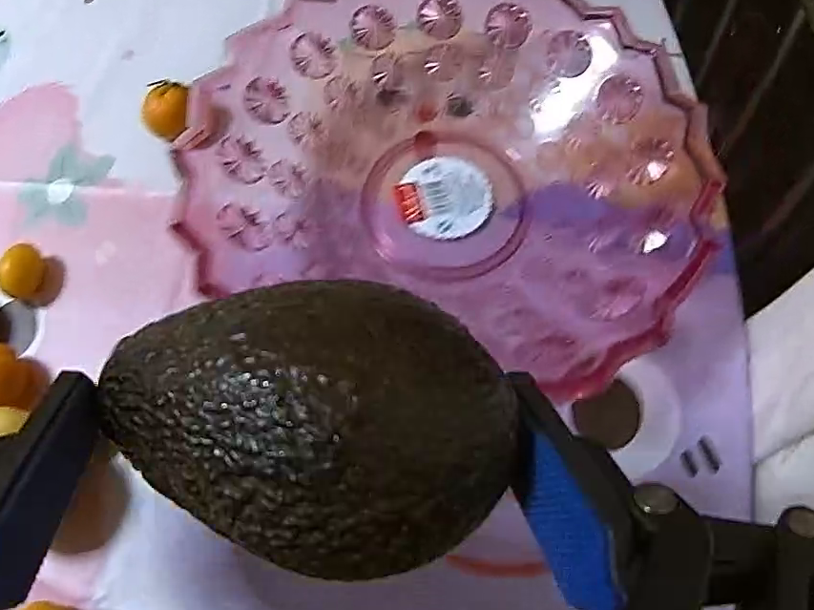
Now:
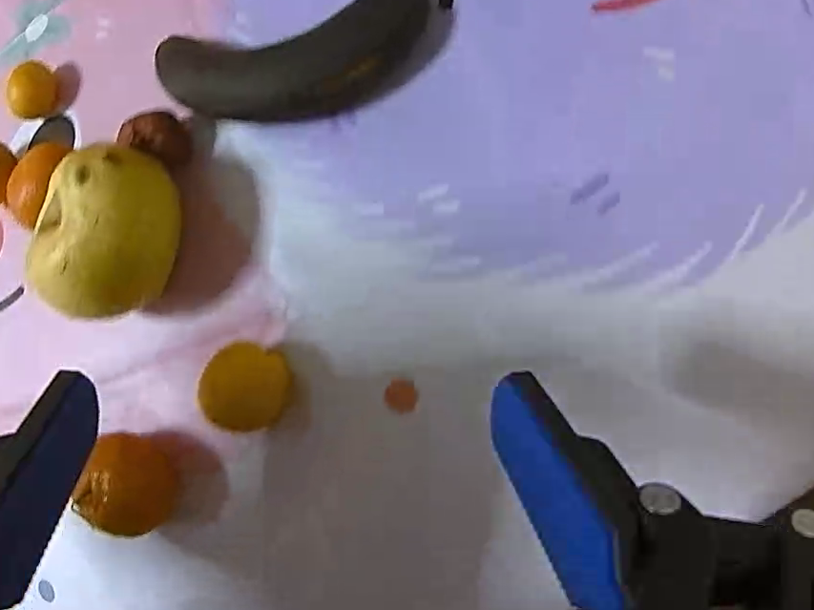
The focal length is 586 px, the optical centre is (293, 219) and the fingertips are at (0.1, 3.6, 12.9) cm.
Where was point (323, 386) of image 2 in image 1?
out of view
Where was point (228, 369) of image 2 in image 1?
out of view
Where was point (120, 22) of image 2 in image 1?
[118, 261]
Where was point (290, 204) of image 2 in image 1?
[143, 539]
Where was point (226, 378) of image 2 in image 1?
out of view
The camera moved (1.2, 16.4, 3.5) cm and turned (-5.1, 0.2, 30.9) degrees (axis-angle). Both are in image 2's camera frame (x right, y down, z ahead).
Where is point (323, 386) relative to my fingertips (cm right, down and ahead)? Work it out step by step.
Match in image 1: out of view, so can't triangulate
Depth by eye ~ 21.6 cm
Right of the camera ~ 1.2 cm
Down from the camera ~ 6.3 cm
Offset = (right, down, depth) - fingertips = (1.2, 6.3, 21.6) - (0.1, 3.6, 12.9) = (1.1, 2.7, 8.7) cm
Between the fingers? no
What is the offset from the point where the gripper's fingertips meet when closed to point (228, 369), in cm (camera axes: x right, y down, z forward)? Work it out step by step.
Match in image 1: out of view, so can't triangulate
Depth by eye ~ 20.6 cm
Right of the camera ~ -2.4 cm
Down from the camera ~ 5.4 cm
Offset = (right, down, depth) - fingertips = (-2.4, 5.4, 20.6) - (0.1, 3.6, 12.9) = (-2.5, 1.8, 7.7) cm
Between the fingers? no
